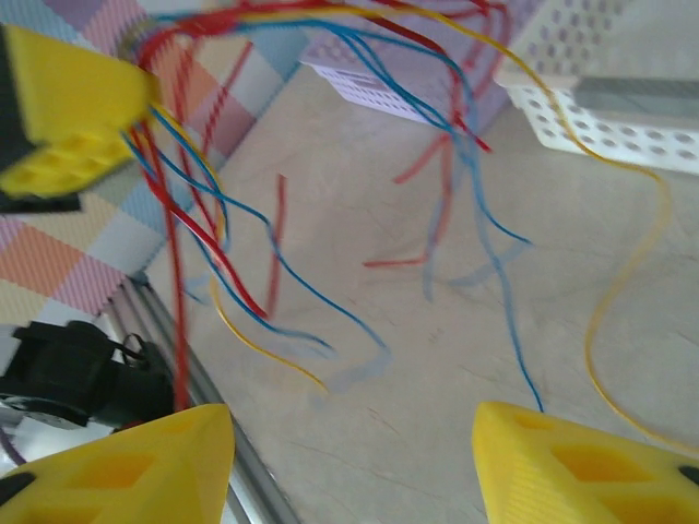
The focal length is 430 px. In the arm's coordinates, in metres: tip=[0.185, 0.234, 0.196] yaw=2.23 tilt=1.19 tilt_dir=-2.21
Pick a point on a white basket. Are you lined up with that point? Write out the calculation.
White basket: pixel (629, 38)
Spot straight below the gripper: (556, 517)
Gap right in the picture ≈ 0.149 m
Gap up in the picture ≈ 0.313 m
Picture right, in the arm's axes = (cos(yaw), sin(yaw)) = (cos(2.23), sin(2.23)) = (-0.612, 0.790)
Picture up, in the arm's axes = (-sin(yaw), cos(yaw)) = (-0.790, -0.612)
Move = gap right × picture right + gap up × picture up = 0.149 × (-0.612, 0.790) + 0.313 × (-0.790, -0.612) = (-0.338, -0.074) m
Goal = tip + move = (0.185, 0.234) + (-0.338, -0.074) = (-0.153, 0.160) m
Distance to move = √((-0.338)² + (-0.074)²) = 0.346 m
Lined up (within 0.02 m)? 0.346 ≥ 0.02, so no
